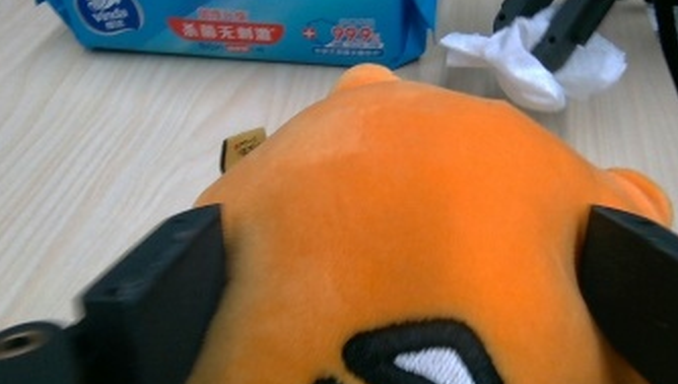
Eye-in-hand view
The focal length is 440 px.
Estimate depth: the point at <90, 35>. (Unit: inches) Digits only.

10.0

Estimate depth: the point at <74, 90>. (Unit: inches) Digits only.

9.8

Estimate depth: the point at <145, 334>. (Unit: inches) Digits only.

2.4

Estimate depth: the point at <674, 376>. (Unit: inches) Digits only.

2.6

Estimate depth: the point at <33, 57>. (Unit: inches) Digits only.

10.5

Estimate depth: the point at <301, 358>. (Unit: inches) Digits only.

3.0

